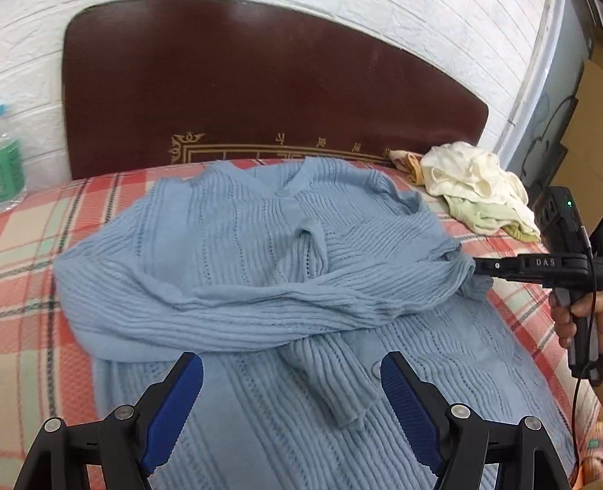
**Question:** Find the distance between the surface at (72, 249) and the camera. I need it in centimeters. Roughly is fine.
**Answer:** In camera coordinates, the surface at (72, 249) has a depth of 16 centimeters.

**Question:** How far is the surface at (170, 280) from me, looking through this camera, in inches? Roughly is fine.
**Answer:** Looking through the camera, the surface at (170, 280) is about 7 inches away.

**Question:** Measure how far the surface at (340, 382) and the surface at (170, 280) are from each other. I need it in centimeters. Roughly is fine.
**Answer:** The 3D distance between the surface at (340, 382) and the surface at (170, 280) comes to 14 centimeters.

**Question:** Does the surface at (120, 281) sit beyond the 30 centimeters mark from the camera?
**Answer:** No

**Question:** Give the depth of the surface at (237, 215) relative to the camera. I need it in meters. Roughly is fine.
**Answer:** The distance from the camera to the surface at (237, 215) is 0.26 meters.

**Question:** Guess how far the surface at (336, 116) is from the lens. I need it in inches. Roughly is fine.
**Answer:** The camera sees the surface at (336, 116) at a depth of 17 inches.

